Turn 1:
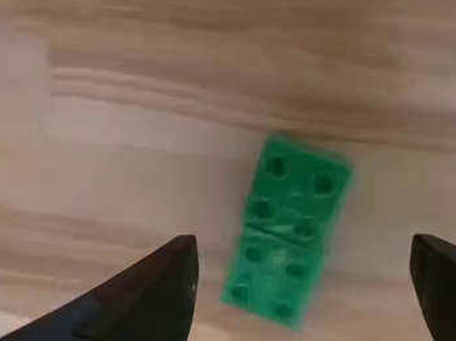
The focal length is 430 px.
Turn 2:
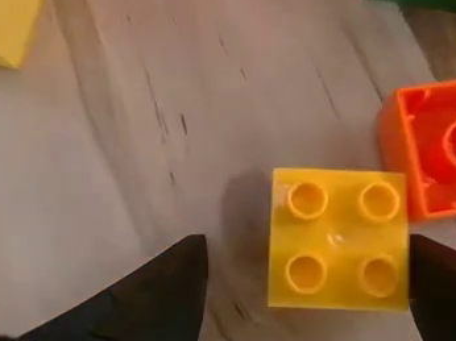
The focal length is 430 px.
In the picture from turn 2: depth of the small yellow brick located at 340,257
10 centimetres, roughly.

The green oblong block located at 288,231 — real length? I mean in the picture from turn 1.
Roughly 6 centimetres at its longest.

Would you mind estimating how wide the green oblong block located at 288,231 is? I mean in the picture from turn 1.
3 centimetres or so.

